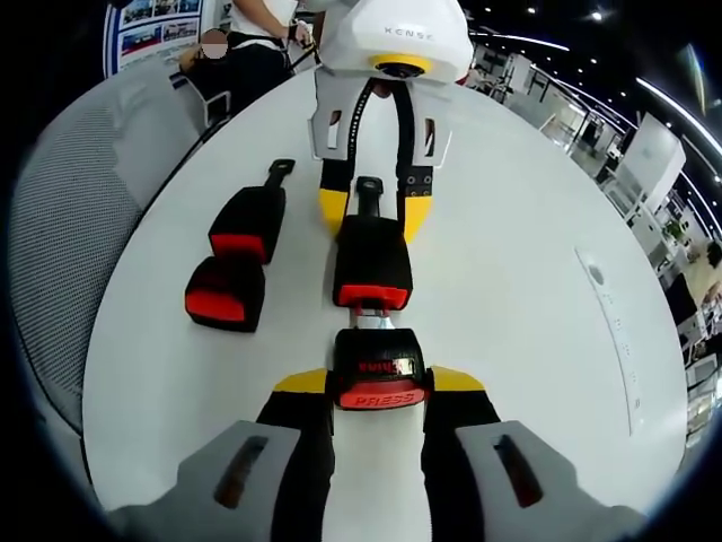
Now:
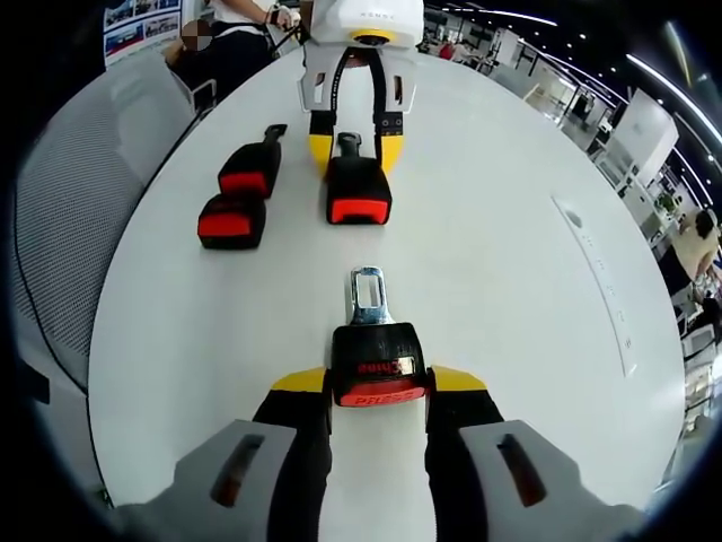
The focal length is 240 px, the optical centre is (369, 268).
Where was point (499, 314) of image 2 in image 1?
[518, 404]
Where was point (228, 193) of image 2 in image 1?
[220, 257]
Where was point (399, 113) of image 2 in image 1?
[429, 168]
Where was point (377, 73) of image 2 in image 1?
[404, 114]
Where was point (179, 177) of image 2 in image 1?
[173, 216]
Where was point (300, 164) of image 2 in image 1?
[307, 221]
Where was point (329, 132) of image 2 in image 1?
[345, 188]
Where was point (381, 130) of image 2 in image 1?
[406, 188]
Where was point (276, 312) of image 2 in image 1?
hidden
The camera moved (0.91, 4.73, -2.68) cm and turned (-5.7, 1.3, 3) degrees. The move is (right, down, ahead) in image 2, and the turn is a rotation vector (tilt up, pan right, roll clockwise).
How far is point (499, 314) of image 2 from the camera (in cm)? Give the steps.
In image 1: (518, 404)
Lens distortion: too large to triangulate
Estimated depth ≈ 17.6 cm
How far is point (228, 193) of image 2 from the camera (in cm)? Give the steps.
In image 1: (220, 257)
Lens distortion: too large to triangulate
Estimated depth ≈ 17.5 cm
